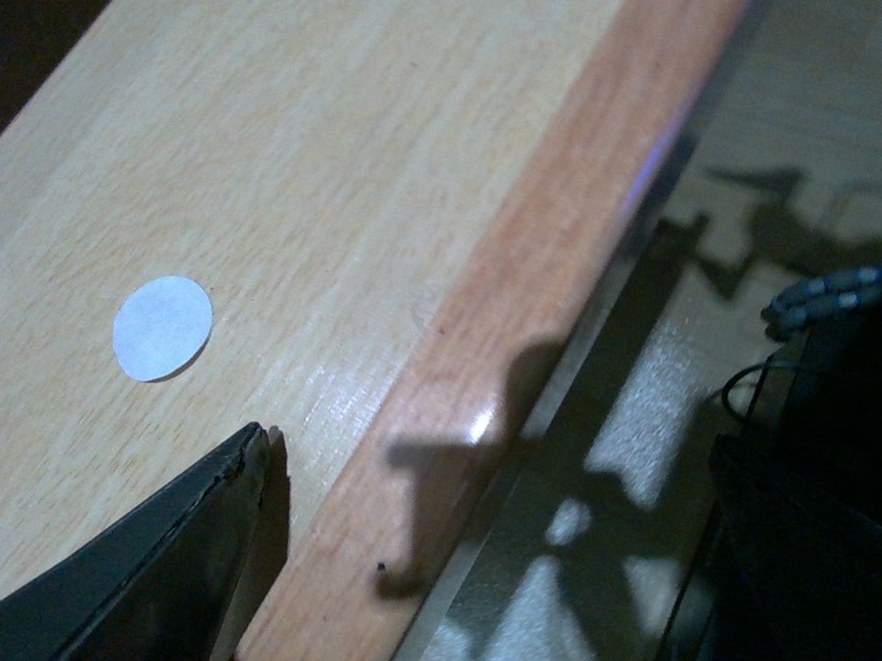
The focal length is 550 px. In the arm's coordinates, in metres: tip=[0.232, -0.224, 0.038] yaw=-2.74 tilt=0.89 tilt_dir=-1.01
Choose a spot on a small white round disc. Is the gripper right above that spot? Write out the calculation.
Small white round disc: at (163, 322)
Spot straight below the gripper: (488, 453)
Error right in the image ≈ -0.072 m
Error up in the image ≈ 0.030 m
Image right, in the arm's axes = (cos(yaw), sin(yaw)) = (cos(-2.74), sin(-2.74)) = (-0.920, -0.391)
Image up, in the arm's axes = (-sin(yaw), cos(yaw)) = (0.391, -0.920)
Move = error right × image right + error up × image up = -0.072 × (-0.920, -0.391) + 0.030 × (0.391, -0.920) = (0.078, 0.001) m
New position = tip + move = (0.232, -0.224) + (0.078, 0.001) = (0.310, -0.223) m
Distance to move = √(0.078² + 0.001²) = 0.078 m
Lined up (within 0.02 m)? 0.078 ≥ 0.02, so no
